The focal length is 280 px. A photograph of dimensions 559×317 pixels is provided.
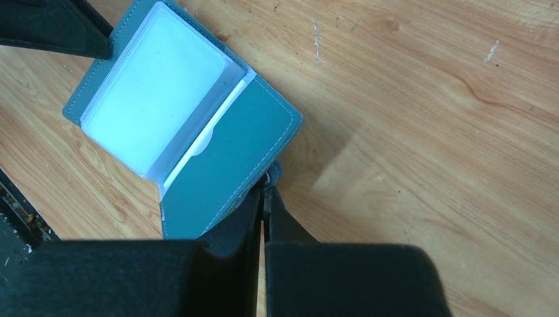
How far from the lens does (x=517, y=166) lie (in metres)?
0.135

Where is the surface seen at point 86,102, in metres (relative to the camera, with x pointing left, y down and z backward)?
(0.122, -0.035, -0.179)

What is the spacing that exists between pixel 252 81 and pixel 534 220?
6.13 inches

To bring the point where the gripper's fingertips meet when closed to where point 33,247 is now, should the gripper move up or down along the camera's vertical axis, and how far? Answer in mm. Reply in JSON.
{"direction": "down", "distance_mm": 60}

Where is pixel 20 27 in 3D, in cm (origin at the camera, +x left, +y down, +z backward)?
(13.8, -7.0, -15.1)

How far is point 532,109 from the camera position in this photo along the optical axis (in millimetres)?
134

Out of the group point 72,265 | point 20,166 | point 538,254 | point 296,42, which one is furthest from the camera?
point 20,166

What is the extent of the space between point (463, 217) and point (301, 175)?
0.086 m

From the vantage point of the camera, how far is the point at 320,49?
0.554 feet

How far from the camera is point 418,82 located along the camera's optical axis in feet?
0.494

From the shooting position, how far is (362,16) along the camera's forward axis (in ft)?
0.531

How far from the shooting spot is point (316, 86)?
0.168 m

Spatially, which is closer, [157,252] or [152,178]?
[157,252]

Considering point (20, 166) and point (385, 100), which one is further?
point (20, 166)

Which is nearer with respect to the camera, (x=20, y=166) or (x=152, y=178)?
(x=152, y=178)

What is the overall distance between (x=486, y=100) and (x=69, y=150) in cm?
29.4

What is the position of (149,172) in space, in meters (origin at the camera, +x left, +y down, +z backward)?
(0.082, 0.010, -0.181)

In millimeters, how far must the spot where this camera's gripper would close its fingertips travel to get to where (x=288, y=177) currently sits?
27

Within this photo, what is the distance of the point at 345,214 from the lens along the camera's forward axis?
160 mm

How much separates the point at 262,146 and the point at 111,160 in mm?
149

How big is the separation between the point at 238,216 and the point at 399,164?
96 millimetres

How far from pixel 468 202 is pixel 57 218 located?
11.66 inches

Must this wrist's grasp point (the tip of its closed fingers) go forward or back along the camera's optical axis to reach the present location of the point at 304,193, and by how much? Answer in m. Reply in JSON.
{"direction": "forward", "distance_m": 0.019}

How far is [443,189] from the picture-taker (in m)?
0.144

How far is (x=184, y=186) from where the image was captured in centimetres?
16.8

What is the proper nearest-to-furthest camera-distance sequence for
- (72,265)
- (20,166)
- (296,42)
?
(72,265) → (296,42) → (20,166)

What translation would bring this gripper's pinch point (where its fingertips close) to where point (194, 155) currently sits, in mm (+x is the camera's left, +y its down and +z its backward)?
(44, -20, -22)
